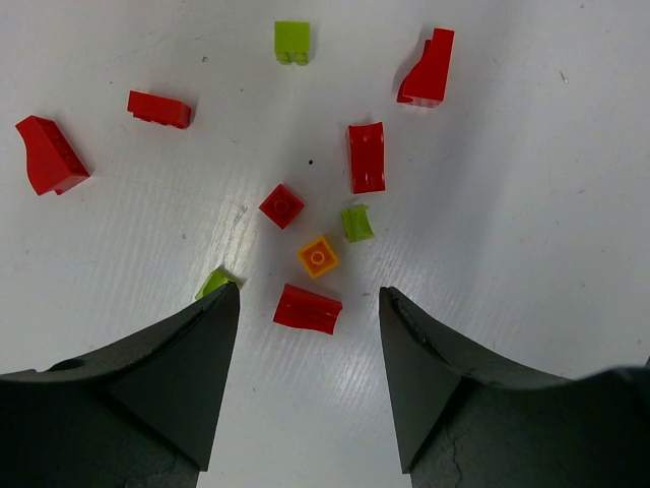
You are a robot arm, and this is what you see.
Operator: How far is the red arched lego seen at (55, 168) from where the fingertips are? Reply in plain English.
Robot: The distance from the fingertips to the red arched lego seen at (55, 168) is 135 millimetres.
